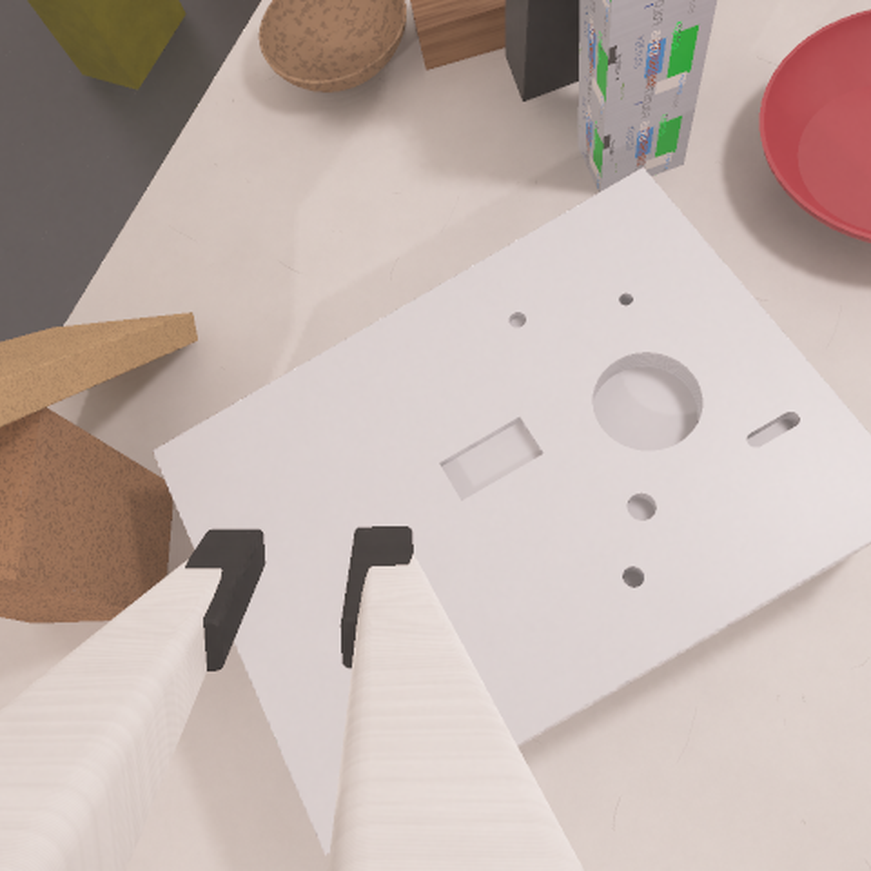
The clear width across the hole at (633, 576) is 0.7 cm.
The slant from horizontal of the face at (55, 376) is 90°.
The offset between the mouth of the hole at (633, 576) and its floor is 0.9 cm.
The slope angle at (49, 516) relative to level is 90°.
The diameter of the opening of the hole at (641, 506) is 0.9 cm.
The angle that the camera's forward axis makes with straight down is 21°.
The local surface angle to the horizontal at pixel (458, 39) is 90°.
